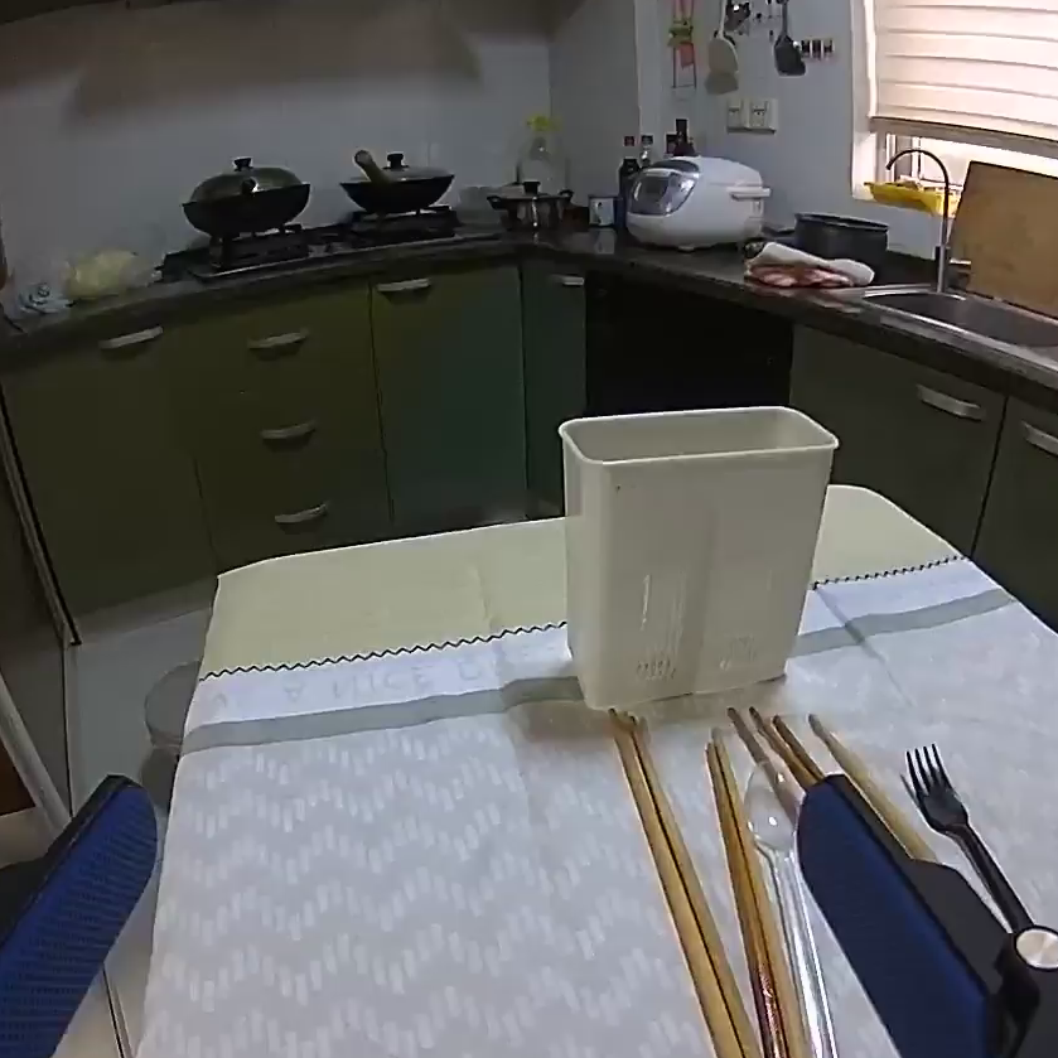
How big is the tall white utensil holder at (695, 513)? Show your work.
True size ~ 16.4 cm
Edge pixels: (697, 411), (709, 691)
Size in pixels = sqrt((709 - 697)**2 + (691 - 411)**2) = 280 px
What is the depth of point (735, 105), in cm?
169.3
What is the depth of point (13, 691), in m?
1.108
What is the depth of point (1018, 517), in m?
0.863
